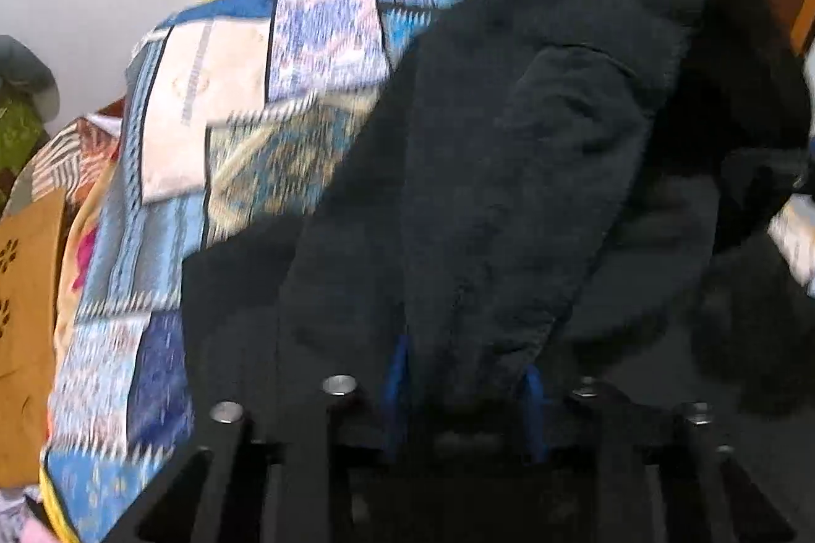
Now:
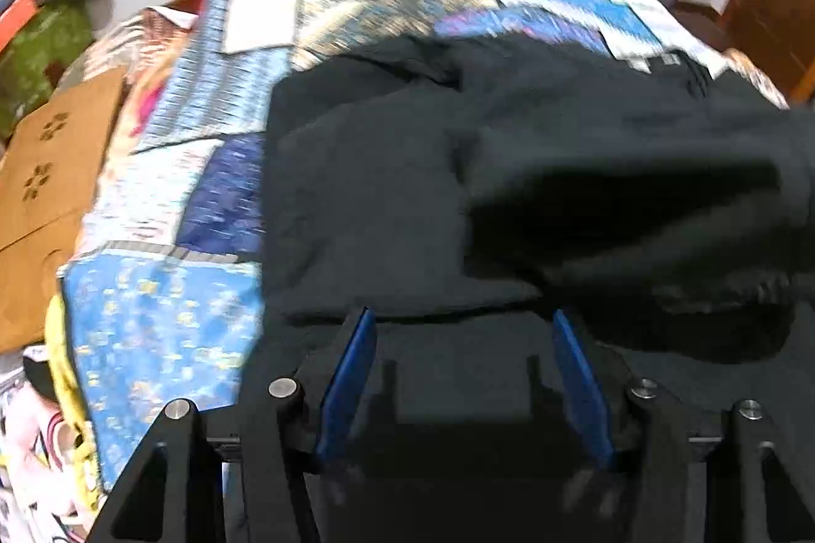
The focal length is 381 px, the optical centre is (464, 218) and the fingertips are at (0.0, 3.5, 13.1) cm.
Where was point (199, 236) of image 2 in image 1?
[147, 436]
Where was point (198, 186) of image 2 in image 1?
[136, 381]
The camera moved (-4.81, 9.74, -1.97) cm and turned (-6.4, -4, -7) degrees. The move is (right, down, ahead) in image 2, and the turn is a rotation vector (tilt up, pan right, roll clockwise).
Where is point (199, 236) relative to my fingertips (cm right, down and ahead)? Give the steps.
Same point in image 1: (147, 436)
Lens distortion: too large to triangulate
Estimated depth ≈ 22.1 cm
Right of the camera ≈ -18.8 cm
Down from the camera ≈ 1.3 cm
Offset = (right, down, depth) - fingertips = (-18.8, 1.3, 22.1) - (0.0, 3.5, 13.1) = (-18.8, -2.2, 9.0) cm
Between the fingers? no
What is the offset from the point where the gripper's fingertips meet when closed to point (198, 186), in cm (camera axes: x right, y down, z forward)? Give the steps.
Same point in image 1: (136, 381)
Lens distortion: too large to triangulate
Estimated depth ≈ 24.2 cm
Right of the camera ≈ -20.7 cm
Down from the camera ≈ -2.5 cm
Offset = (right, down, depth) - fingertips = (-20.7, -2.5, 24.2) - (0.0, 3.5, 13.1) = (-20.7, -6.0, 11.1) cm
Between the fingers? no
